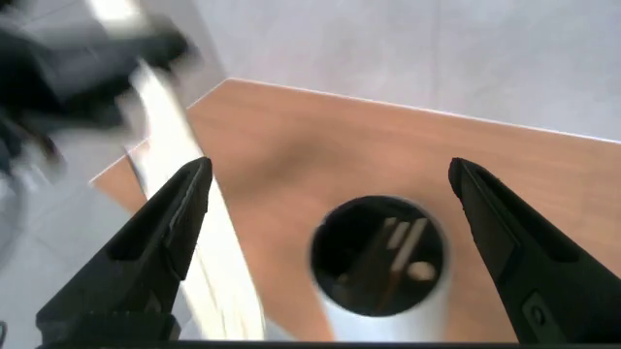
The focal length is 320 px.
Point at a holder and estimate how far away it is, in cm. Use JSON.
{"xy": [377, 257], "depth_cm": 33.8}
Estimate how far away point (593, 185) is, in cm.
54.6
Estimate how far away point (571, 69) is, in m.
0.540
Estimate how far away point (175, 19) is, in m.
0.981
